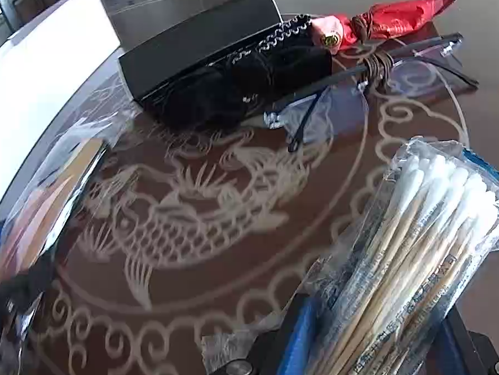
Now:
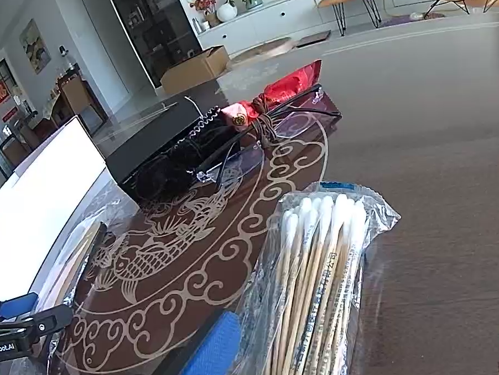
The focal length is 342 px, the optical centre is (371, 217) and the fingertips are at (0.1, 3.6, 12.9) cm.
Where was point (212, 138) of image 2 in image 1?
[295, 61]
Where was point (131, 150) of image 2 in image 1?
[166, 49]
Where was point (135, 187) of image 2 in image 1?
[161, 105]
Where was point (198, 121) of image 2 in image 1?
[276, 29]
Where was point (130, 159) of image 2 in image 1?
[167, 61]
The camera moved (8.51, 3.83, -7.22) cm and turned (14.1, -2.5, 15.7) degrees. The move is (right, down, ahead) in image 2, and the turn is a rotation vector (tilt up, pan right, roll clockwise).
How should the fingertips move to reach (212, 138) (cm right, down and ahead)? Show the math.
Match in image 1: (295, 61)
Lens distortion: too large to triangulate
Depth ≈ 26.8 cm
Right of the camera ≈ -13.9 cm
Down from the camera ≈ -6.9 cm
Offset = (right, down, depth) - fingertips = (-13.9, -6.9, 26.8) - (0.1, 3.6, 12.9) = (-14.0, -10.5, 13.9) cm
Is that point where the fingertips would close? no
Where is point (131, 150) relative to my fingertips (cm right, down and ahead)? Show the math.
Match in image 1: (166, 49)
Lens distortion: large, but it mostly cancels out here
With the camera's turn undone = (166, 49) rotated by (-14.1, 2.5, -15.7) degrees = (175, 198)
Disparity in y = 198 - 150 = 48 px
Pixels from centre = 198 - 217 = -19 px
Depth = (focal length × move down - pixels from centre × move ahead) / disparity = (342 × 3.83 - (-19) × (-7.22)) / 48 = (1309.86 - 137.18) / 48 = 1172.68 / 48 = 24.4 cm
Right of the camera ≈ -21.3 cm
Down from the camera ≈ -6.0 cm
Offset = (right, down, depth) - fingertips = (-21.3, -6.0, 24.4) - (0.1, 3.6, 12.9) = (-21.4, -9.6, 11.5) cm
Is that point where the fingertips would close? no
